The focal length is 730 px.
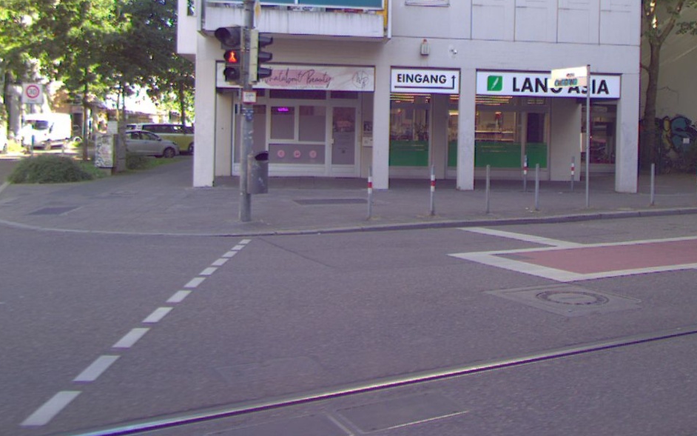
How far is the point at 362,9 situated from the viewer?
17.5m

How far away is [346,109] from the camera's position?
86.6ft

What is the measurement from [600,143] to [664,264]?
913 inches

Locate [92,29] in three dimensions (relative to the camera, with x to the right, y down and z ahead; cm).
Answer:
(-906, -644, 2594)

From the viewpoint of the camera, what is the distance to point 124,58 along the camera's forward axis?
94.1 ft

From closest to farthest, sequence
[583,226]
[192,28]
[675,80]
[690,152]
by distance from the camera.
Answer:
[583,226]
[192,28]
[690,152]
[675,80]

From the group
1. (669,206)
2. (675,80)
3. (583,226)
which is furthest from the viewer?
(675,80)

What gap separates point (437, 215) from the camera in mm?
13515

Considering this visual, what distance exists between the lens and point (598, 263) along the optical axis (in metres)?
8.66

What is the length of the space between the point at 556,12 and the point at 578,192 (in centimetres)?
479

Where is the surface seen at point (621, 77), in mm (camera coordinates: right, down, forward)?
(7587, -3715, 19514)

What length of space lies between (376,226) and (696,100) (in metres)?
27.1

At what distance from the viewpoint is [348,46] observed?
1889cm

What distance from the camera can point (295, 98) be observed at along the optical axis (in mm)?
23256

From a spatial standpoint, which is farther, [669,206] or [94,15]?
[94,15]

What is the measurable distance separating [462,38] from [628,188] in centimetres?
609

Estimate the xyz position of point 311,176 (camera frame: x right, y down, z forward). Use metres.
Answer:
(-1.14, -1.29, 23.28)

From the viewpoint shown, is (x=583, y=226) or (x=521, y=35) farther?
(x=521, y=35)

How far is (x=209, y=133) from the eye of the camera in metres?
18.9

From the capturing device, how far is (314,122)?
23.4m

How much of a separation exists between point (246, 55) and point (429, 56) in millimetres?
7970

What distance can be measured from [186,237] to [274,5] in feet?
32.7

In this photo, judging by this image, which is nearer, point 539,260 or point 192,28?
point 539,260
